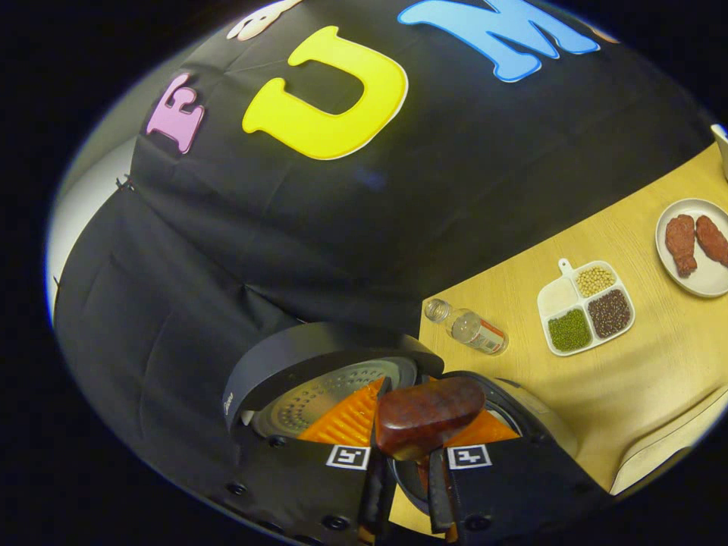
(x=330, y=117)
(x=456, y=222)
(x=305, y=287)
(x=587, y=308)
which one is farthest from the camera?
(x=305, y=287)

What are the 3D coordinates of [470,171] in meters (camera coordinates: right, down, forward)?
(0.194, -0.225, 0.394)

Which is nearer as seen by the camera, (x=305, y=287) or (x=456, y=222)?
(x=456, y=222)

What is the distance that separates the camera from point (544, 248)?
421 mm

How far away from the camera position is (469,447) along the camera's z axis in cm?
5.5

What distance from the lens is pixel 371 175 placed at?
17.65 inches

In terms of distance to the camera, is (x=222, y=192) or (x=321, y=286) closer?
(x=222, y=192)

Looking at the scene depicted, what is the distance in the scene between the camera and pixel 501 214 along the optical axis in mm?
442

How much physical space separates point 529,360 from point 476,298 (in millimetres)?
232

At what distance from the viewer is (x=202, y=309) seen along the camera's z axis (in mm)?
769

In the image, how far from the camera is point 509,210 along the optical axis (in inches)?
16.86

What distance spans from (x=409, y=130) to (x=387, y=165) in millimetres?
92

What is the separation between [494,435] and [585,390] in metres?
0.33

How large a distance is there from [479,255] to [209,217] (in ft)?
2.52

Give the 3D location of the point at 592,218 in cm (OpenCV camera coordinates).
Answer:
(46.7, -13.8, 32.6)

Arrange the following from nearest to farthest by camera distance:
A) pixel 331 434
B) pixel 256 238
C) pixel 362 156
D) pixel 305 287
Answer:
pixel 331 434 → pixel 362 156 → pixel 256 238 → pixel 305 287

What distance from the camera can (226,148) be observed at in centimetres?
43.5

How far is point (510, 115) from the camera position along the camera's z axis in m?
0.28

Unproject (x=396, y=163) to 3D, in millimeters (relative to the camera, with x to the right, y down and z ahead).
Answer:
(53, -238, 420)

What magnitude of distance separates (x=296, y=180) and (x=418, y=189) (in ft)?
0.86

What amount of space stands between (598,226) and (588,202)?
0.08 meters

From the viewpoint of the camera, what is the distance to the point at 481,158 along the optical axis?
0.37 metres

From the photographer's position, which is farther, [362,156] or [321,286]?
[321,286]
